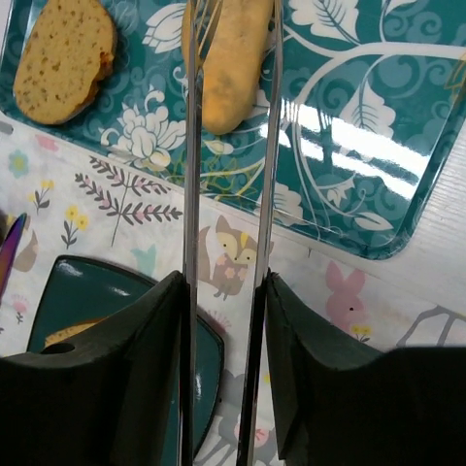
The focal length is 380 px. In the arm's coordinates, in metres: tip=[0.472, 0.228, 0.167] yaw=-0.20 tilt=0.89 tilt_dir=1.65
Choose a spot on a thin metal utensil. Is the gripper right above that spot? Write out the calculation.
Thin metal utensil: pixel (187, 327)
Spot straight below the gripper: (294, 253)
Error right in the picture ≈ -0.008 m
Error up in the picture ≈ -0.016 m
Picture right, in the arm's axes = (cos(yaw), sin(yaw)) = (cos(-0.20), sin(-0.20)) = (0.980, -0.199)
Picture up, in the arm's axes = (-sin(yaw), cos(yaw)) = (0.199, 0.980)
Move = error right * picture right + error up * picture up = -0.008 * (0.980, -0.199) + (-0.016) * (0.199, 0.980) = (-0.011, -0.014) m
Target = tip + move = (0.472, 0.228) + (-0.011, -0.014) = (0.461, 0.214) m
Distance to move = sqrt((-0.011)^2 + (-0.014)^2) = 0.018 m
Lined up (within 0.02 m)? 0.018 < 0.02, so yes
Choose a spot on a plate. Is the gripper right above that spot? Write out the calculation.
Plate: pixel (383, 75)
Spot straight below the gripper: (294, 253)
Error right in the picture ≈ 0.061 m
Error up in the picture ≈ 0.124 m
Picture right, in the arm's axes = (cos(yaw), sin(yaw)) = (cos(-0.20), sin(-0.20)) = (0.980, -0.199)
Picture up, in the arm's axes = (-sin(yaw), cos(yaw)) = (0.199, 0.980)
Move = error right * picture right + error up * picture up = 0.061 * (0.980, -0.199) + 0.124 * (0.199, 0.980) = (0.084, 0.109) m
Target = tip + move = (0.472, 0.228) + (0.084, 0.109) = (0.556, 0.337) m
Distance to move = sqrt(0.084^2 + 0.109^2) = 0.138 m
Lined up (within 0.02 m)? 0.138 >= 0.02, so no
